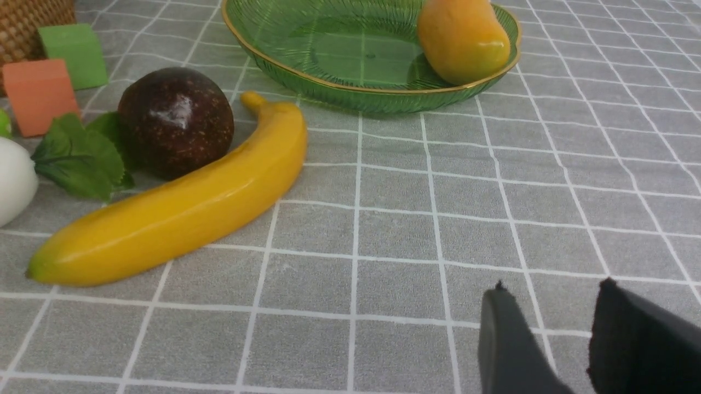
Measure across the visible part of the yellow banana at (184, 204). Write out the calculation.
Physical size ≈ 16.1 cm
Opposite edges: (75, 286), (303, 116)
Size in the image = sqrt((303 - 75)^2 + (286 - 116)^2) = 284 px
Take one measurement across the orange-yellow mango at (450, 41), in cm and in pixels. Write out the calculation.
Physical size ≈ 6.5 cm
Opposite edges: (424, 53), (498, 20)
Size in the image = sqrt((498 - 424)^2 + (53 - 20)^2) = 81 px
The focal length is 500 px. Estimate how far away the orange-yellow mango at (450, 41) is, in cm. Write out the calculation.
Depth = focal length * physical size / size in the image = 500 * 6.5 / 81 = 40.1 cm
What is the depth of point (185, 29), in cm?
45.9
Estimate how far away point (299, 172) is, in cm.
30.7
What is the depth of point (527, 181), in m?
0.342
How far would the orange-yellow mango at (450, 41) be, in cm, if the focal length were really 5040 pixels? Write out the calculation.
Depth = focal length * physical size / size in the image = 5040 * 6.5 / 81 = 404.4 cm
